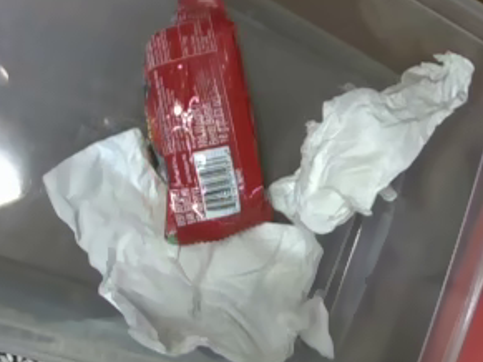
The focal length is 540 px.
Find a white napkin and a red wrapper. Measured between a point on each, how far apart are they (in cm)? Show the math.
White napkin: pixel (213, 294), depth ≈ 26.1 cm
Red wrapper: pixel (198, 108), depth ≈ 25.0 cm
Gap across the image ≈ 8.8 cm
Depth gap = 26.1 - 25.0 = 1.1 cm
Distance = sqrt(gap across the image^2 + depth gap^2) = sqrt(8.8^2 + 1.1^2) = 8.9 cm
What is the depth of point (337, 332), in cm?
30.6
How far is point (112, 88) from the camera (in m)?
0.27
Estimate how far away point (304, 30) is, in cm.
30.2
